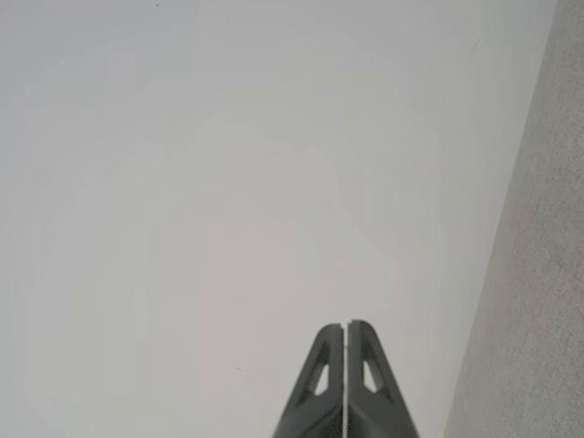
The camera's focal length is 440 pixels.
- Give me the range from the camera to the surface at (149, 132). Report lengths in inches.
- Approx. 20.8 in.
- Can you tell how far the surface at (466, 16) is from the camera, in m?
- Approx. 0.484 m.
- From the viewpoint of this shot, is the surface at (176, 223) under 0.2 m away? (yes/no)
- No.
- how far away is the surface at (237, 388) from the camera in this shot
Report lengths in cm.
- Approx. 64.7 cm.
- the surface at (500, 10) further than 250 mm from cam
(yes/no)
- Yes.
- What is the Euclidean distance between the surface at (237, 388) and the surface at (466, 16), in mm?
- Approx. 571 mm.
